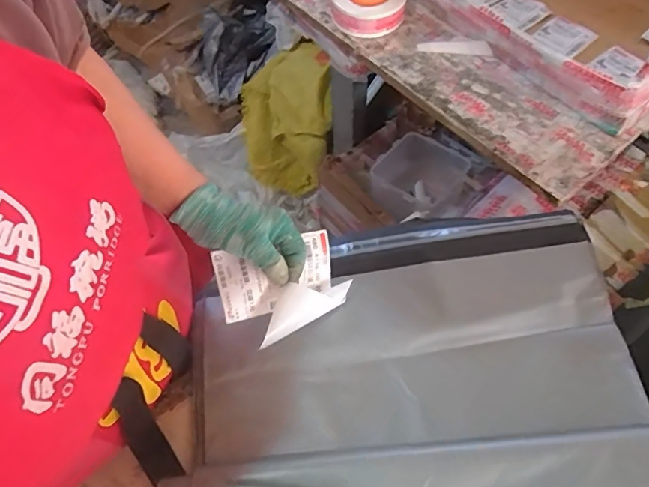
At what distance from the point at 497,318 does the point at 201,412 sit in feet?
1.15

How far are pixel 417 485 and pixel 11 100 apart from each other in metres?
0.46

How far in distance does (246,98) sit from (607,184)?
92.1 cm

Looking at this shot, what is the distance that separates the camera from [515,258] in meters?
0.56

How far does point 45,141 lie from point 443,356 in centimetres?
43.5

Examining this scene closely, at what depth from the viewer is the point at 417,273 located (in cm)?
56.8

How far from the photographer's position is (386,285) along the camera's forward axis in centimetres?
56.3

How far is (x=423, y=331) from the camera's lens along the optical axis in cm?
54.2

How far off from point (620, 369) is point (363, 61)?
58.3 centimetres

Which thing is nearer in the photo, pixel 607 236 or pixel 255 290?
pixel 255 290

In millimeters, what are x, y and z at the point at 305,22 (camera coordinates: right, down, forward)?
(-37, -430, 895)

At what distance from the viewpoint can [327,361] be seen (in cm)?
52.6

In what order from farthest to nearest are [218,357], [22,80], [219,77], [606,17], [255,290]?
[219,77]
[606,17]
[218,357]
[255,290]
[22,80]

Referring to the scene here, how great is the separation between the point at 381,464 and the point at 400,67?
590 millimetres

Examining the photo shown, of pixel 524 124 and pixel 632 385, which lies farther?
pixel 524 124

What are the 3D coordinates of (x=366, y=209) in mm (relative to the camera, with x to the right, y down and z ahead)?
(87, -72, 976)

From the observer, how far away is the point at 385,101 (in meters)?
0.96

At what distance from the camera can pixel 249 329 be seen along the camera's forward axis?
0.55 metres

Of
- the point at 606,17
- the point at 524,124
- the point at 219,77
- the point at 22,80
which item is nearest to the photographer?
the point at 22,80

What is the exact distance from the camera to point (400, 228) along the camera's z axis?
585 mm

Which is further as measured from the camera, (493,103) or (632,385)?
(493,103)

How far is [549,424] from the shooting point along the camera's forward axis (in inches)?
19.06

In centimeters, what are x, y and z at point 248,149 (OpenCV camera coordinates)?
(-21.4, -26.6, 130.6)
